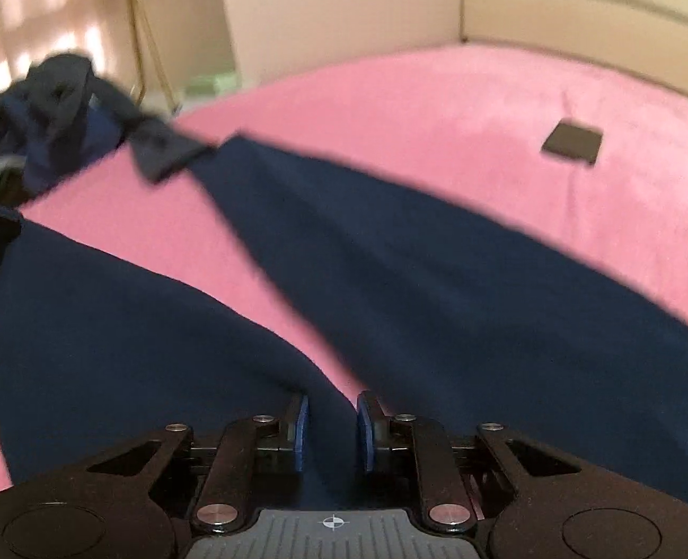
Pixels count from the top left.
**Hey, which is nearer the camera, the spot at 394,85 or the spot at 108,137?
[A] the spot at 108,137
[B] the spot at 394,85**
[A]

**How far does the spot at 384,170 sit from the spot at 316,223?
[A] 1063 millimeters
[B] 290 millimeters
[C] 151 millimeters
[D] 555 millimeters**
[C]

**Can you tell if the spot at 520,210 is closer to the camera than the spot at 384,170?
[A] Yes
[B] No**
[A]

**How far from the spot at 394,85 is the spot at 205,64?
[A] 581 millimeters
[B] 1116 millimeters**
[A]

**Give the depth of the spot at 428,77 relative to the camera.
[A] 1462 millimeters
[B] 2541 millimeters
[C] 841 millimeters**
[C]

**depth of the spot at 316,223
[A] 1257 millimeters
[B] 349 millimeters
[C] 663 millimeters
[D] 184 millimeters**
[B]

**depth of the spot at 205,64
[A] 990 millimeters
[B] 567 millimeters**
[A]

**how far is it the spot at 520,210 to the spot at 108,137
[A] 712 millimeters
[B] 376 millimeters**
[A]

